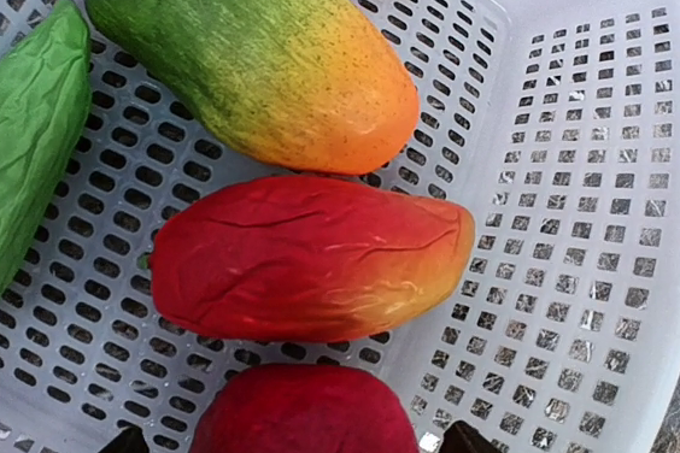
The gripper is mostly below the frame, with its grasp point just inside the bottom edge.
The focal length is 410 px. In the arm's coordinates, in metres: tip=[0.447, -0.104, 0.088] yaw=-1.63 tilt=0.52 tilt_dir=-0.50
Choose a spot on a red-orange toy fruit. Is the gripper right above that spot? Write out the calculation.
Red-orange toy fruit: pixel (299, 441)
Going straight down, the gripper lands at: (296, 449)
Gap right in the image ≈ 0.001 m
Gap up in the image ≈ 0.002 m
Image right, in the arm's axes = (cos(yaw), sin(yaw)) = (cos(-1.63), sin(-1.63)) = (-0.059, -0.998)
Image up, in the arm's axes = (-sin(yaw), cos(yaw)) = (0.998, -0.059)
Move = gap right · image right + gap up · image up = 0.001 · (-0.059, -0.998) + 0.002 · (0.998, -0.059) = (0.002, -0.001) m
Target = tip + move = (0.447, -0.104) + (0.002, -0.001) = (0.449, -0.105) m
Length of the move = √(0.002² + (-0.001)²) = 0.002 m
Lined up (within 0.02 m)? 0.002 < 0.02, so yes
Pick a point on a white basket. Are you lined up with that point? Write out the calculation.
White basket: pixel (537, 43)
Going straight down, the gripper lands at: (296, 449)
Gap right in the image ≈ 0.138 m
Gap up in the image ≈ 0.151 m
Image right, in the arm's axes = (cos(yaw), sin(yaw)) = (cos(-1.63), sin(-1.63)) = (-0.059, -0.998)
Image up, in the arm's axes = (-sin(yaw), cos(yaw)) = (0.998, -0.059)
Move = gap right · image right + gap up · image up = 0.138 · (-0.059, -0.998) + 0.151 · (0.998, -0.059) = (0.143, -0.147) m
Target = tip + move = (0.447, -0.104) + (0.143, -0.147) = (0.590, -0.251) m
Length of the move = √(0.143² + (-0.147)²) = 0.205 m
Lined up (within 0.02 m)? 0.205 ≥ 0.02, so no
